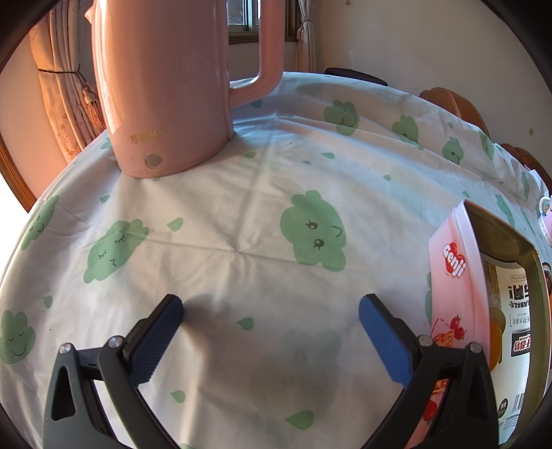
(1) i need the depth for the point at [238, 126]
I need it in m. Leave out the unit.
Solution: 0.231
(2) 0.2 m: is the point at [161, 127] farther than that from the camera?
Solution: No
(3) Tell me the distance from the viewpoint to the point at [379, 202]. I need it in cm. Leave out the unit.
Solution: 15.7
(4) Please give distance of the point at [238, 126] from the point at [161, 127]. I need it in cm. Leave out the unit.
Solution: 11.0
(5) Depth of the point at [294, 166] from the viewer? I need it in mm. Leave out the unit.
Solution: 179
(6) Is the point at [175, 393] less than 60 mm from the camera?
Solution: No
